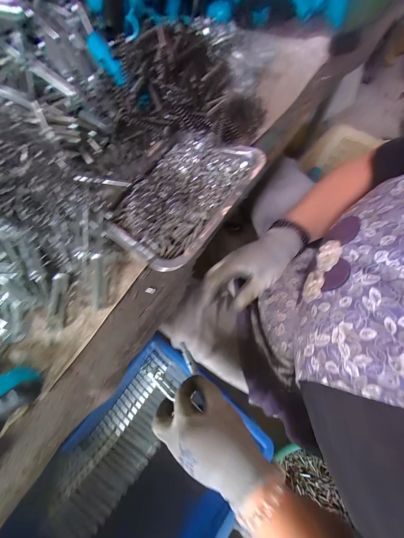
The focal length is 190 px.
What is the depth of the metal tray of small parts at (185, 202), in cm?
29.9
